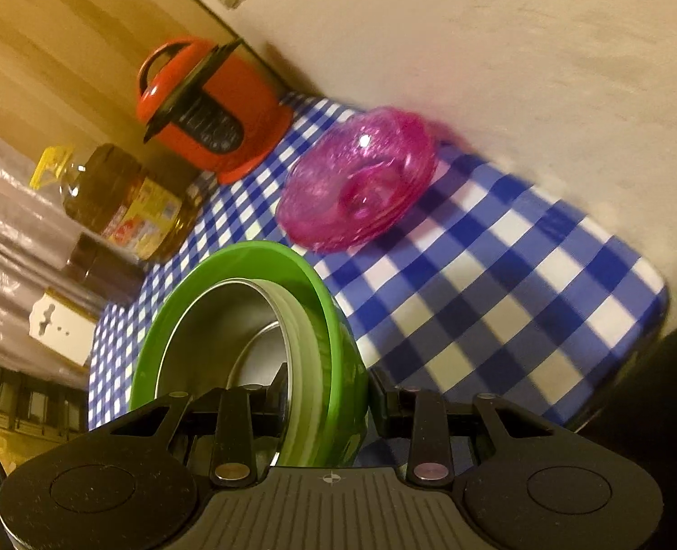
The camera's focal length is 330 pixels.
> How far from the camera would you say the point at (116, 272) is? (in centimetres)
68.4 centimetres
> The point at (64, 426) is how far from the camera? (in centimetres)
162.3 centimetres
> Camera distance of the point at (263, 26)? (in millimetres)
483 millimetres
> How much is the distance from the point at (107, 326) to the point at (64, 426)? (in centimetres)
178.1 centimetres
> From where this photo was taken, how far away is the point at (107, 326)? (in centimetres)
78.3 centimetres
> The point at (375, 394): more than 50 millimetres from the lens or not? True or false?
True
